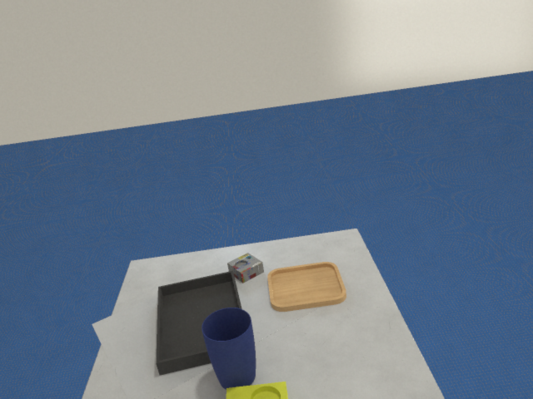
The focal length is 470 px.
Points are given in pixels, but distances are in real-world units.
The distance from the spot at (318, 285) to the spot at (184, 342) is 30.7 cm.
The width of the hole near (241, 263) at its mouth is 3.0 cm.
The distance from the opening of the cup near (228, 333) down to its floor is 11.1 cm.
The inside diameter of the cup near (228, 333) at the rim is 7.9 cm.
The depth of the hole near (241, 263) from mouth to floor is 0.6 cm.
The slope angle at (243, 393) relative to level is 0°.
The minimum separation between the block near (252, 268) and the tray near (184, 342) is 0.8 cm.
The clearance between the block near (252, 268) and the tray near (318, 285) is 2.4 cm.
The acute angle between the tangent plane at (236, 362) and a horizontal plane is 87°.
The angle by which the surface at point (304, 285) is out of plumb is 90°.
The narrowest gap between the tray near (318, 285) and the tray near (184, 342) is 6.2 cm.
